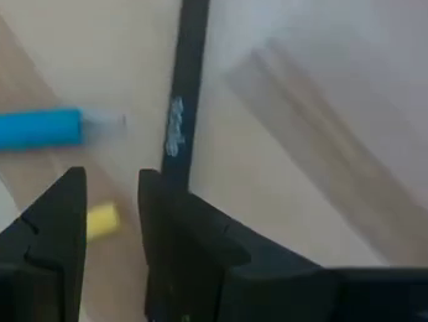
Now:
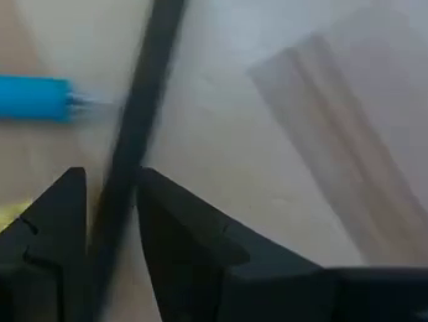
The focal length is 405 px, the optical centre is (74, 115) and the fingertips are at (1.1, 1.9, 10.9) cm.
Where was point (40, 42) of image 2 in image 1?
[52, 81]
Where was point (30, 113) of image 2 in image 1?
[52, 140]
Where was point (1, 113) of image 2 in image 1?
[29, 144]
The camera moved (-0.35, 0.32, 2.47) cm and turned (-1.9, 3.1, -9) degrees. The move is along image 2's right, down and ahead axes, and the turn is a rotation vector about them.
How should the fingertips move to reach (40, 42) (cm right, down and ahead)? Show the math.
In image 1: (52, 81)
Lens distortion: small
Corrected for the turn = (52, 81) rotated by (1.9, -3.1, 9) degrees = (37, 63)
Parallax in y = 63 − 42 = 21 px
Pixels from centre = 63 − 115 = -52 px
Depth = (focal length × move down − pixels from centre × move ahead) / parallax = (405 × 0.32 − (-52) × 2.47) / 21 = (129.6 − (-128.44)) / 21 = 258.04 / 21 = 12.3 cm
Right of the camera = (x − centre x) × depth / focal length = (40 − 74) × 12.3 / 405 = -1.0 cm
Down from the camera = (y − centre y) × depth / focal length = (42 − 115) × 12.3 / 405 = -2.2 cm
Offset = (right, down, depth) − fingertips = (-1.0, -2.2, 12.3) − (1.1, 1.9, 10.9) = (-2.1, -4.1, 1.4) cm
Between the fingers? no
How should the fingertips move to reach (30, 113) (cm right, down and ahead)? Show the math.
In image 1: (52, 140)
Lens distortion: small
Corrected for the turn = (52, 140) rotated by (1.9, -3.1, 9) degrees = (27, 121)
Parallax in y = 121 − 113 = 8 px, too small to triangulate
Depth by eye ≈ 12.2 cm
Right of the camera = (x − centre x) × depth / focal length = (30 − 74) × 12.2 / 405 = -1.3 cm
Down from the camera = (y − centre y) × depth / focal length = (113 − 115) × 12.2 / 405 = -0.1 cm
Offset = (right, down, depth) − fingertips = (-1.3, -0.1, 12.2) − (1.1, 1.9, 10.9) = (-2.4, -2.0, 1.3) cm
Between the fingers? no
